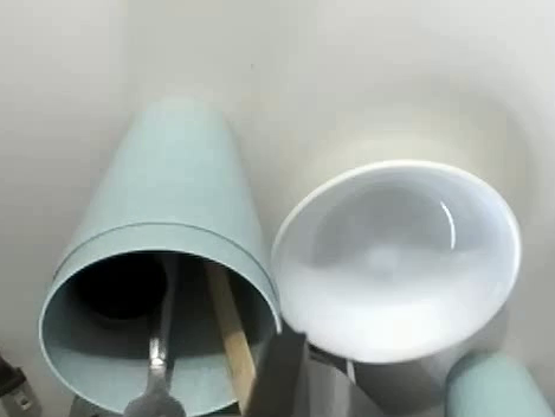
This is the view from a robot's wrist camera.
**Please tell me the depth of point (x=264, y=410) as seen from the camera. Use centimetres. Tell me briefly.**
Looks like 12.9 cm.

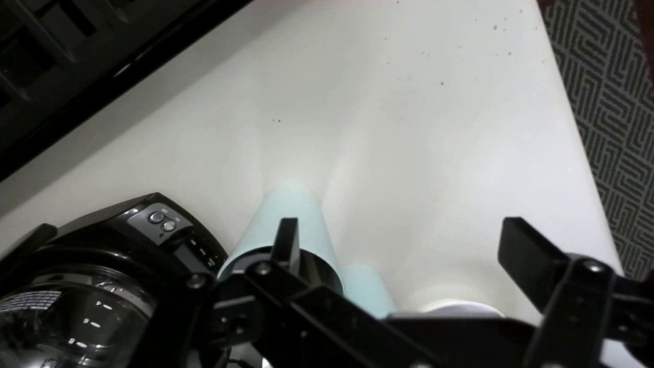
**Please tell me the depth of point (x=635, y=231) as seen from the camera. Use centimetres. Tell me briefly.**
Looks like 148.5 cm.

